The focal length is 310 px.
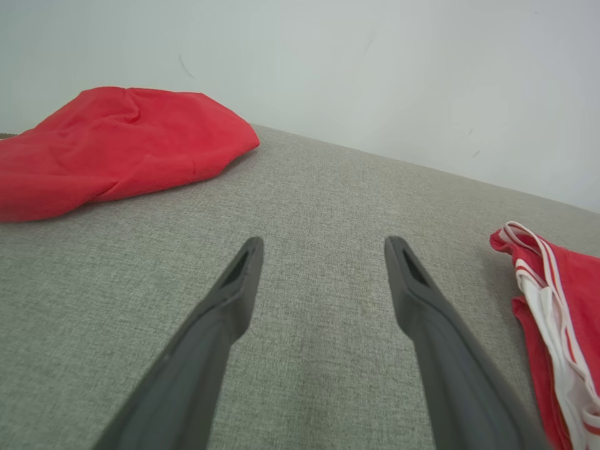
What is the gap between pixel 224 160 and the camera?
0.869ft

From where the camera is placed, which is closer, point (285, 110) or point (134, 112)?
point (134, 112)

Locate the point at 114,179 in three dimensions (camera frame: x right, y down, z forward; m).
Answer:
(-0.127, -0.031, 0.214)

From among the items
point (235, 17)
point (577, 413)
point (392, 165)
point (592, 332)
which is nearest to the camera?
point (577, 413)

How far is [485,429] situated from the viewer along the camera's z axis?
5.0cm

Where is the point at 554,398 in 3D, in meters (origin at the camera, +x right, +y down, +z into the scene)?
(0.132, 0.090, 0.148)

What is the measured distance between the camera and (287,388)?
0.486 feet

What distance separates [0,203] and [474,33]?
594 mm

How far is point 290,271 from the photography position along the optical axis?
0.649 feet

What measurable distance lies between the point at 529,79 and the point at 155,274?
61.3cm

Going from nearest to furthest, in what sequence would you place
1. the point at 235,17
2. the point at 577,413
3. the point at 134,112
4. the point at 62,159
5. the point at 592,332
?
the point at 577,413, the point at 592,332, the point at 62,159, the point at 134,112, the point at 235,17

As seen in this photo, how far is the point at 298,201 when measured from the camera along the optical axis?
0.257 m

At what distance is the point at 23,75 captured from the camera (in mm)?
574

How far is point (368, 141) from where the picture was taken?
562 mm

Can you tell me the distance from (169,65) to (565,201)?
2.628ft

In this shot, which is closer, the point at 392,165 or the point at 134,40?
the point at 392,165

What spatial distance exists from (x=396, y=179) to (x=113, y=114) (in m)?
0.287

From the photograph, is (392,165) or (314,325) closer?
(314,325)

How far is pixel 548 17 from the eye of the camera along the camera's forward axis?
420 millimetres

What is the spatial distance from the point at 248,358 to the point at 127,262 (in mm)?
93

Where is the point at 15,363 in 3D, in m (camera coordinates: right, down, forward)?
(-0.126, 0.062, 0.138)

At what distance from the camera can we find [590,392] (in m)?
0.135

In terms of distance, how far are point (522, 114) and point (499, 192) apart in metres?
0.248
